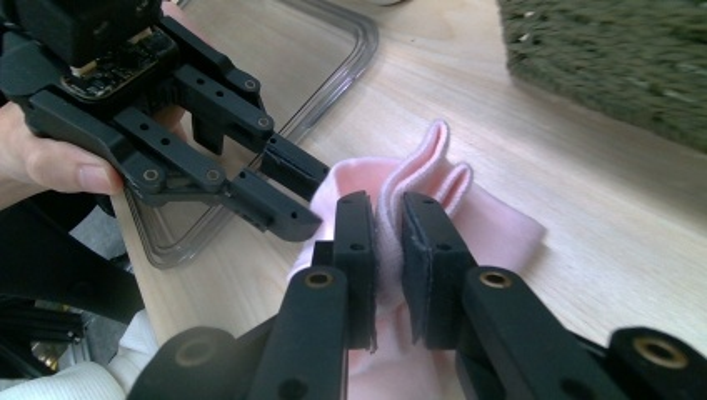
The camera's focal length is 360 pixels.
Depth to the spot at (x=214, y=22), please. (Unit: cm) roughly 33.8 centimeters
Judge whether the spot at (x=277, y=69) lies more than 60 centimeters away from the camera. nope
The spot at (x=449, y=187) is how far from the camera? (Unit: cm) roughly 12.1 centimeters
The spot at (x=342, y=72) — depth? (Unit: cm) roughly 22.0 centimeters
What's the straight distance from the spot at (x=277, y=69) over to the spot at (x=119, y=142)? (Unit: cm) roughly 14.4 centimeters
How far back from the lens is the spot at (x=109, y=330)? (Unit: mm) roughly 1271 millimeters
